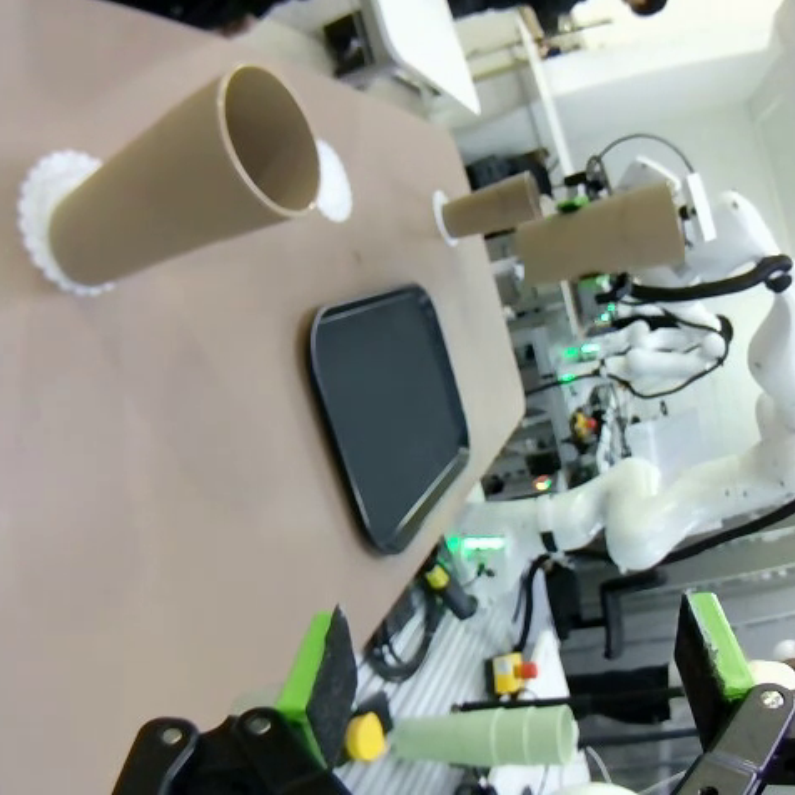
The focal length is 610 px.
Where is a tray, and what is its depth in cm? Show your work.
Position in the image: (389, 411)
Edge pixels: (360, 300), (423, 520)
Size in the image = sqrt((423 - 360)^2 + (520 - 300)^2) = 229 px
True size ≈ 26.1 cm
Depth = focal length * true size / size in the image = 610 * 26.1 / 229 = 69.5 cm
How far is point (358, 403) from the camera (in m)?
0.62
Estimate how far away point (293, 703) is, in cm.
9.6
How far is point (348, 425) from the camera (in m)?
0.59
